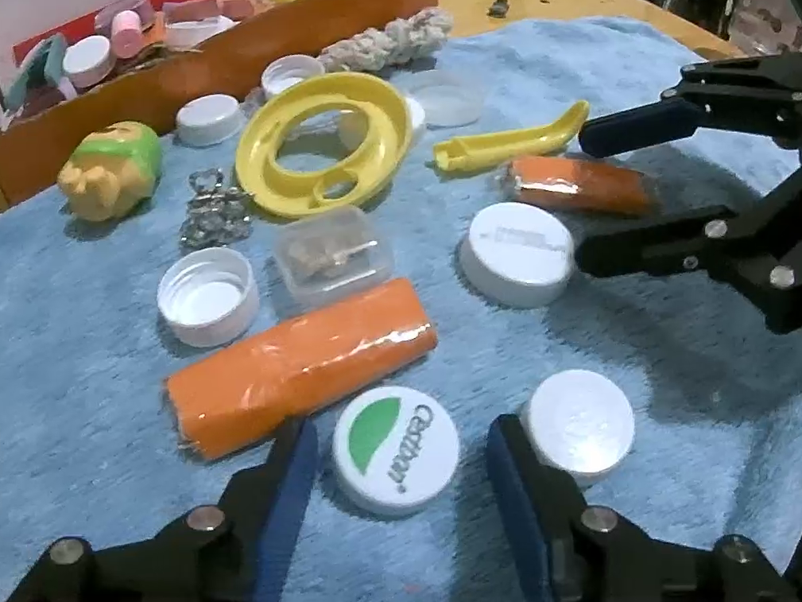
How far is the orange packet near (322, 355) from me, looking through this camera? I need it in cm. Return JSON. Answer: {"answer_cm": 12.9}
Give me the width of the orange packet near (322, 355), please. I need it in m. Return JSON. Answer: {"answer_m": 0.027}
